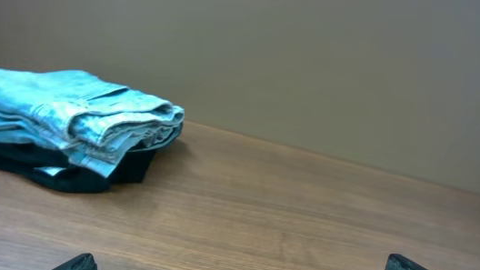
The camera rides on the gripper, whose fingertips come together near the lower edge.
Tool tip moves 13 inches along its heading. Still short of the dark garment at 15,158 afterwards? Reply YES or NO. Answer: NO.
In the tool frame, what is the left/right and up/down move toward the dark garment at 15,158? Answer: 10.5 inches left, 2.9 inches down.
